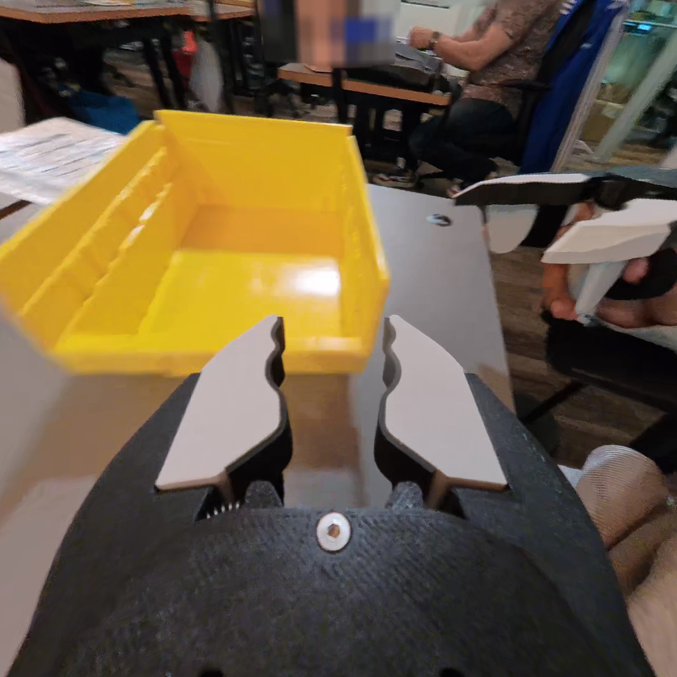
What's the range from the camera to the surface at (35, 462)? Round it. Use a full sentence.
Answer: The depth of the surface at (35, 462) is 18 cm.
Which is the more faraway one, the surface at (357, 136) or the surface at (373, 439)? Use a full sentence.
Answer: Comparing how far the surface at (357, 136) and the surface at (373, 439) are from the camera, the farther is the surface at (357, 136).
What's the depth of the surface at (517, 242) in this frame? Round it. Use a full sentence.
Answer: The camera sees the surface at (517, 242) at a depth of 24 cm.
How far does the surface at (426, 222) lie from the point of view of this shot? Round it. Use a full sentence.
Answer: The surface at (426, 222) is at a depth of 41 cm.
